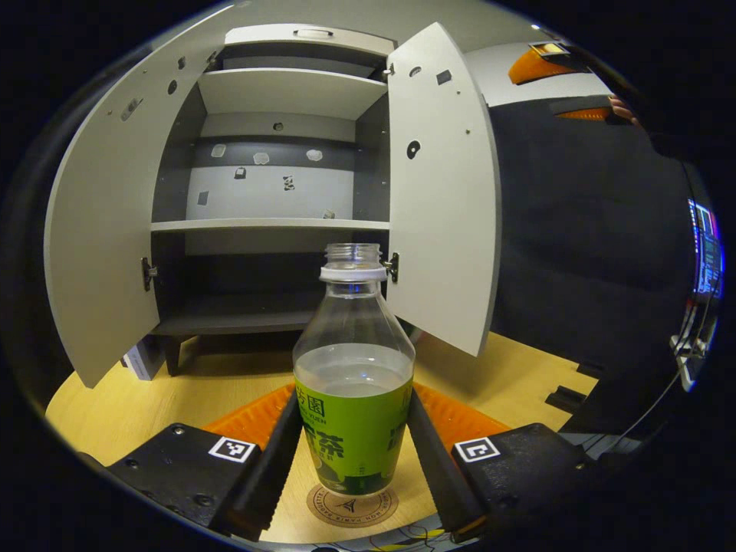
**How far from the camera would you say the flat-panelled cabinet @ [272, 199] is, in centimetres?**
Roughly 61.3 centimetres

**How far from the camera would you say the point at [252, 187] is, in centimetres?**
Roughly 58.0 centimetres

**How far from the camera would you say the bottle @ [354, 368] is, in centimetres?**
Roughly 9.6 centimetres

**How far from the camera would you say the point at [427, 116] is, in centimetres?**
Roughly 32.7 centimetres

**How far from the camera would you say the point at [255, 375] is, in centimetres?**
Roughly 39.8 centimetres

